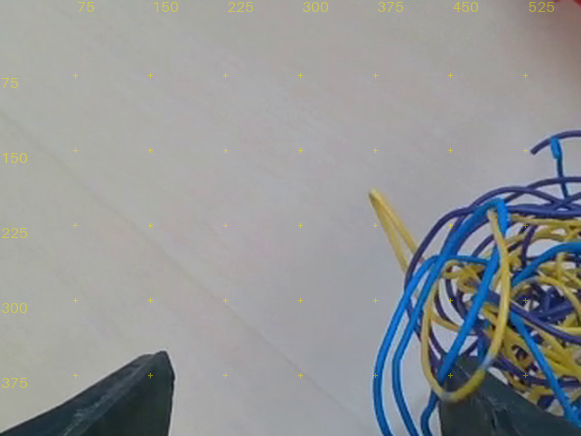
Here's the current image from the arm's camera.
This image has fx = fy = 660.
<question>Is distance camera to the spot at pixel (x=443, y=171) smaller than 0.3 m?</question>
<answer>no</answer>
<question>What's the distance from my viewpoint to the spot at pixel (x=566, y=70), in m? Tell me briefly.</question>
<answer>Roughly 0.38 m.</answer>
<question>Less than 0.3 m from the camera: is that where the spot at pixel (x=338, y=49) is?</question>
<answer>no</answer>
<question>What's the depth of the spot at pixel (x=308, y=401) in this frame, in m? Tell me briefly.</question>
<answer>0.32 m, roughly.</answer>
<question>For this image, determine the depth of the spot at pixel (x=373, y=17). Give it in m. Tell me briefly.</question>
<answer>Close to 0.42 m.</answer>
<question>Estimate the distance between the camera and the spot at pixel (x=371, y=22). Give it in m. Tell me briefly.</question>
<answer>0.42 m.</answer>
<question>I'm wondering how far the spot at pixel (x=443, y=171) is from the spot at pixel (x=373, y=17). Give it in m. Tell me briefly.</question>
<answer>Close to 0.12 m.</answer>
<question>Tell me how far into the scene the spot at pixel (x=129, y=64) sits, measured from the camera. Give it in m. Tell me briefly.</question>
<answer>Somewhere near 0.44 m.</answer>
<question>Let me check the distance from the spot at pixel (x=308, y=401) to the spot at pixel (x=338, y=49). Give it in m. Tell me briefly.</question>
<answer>roughly 0.22 m</answer>
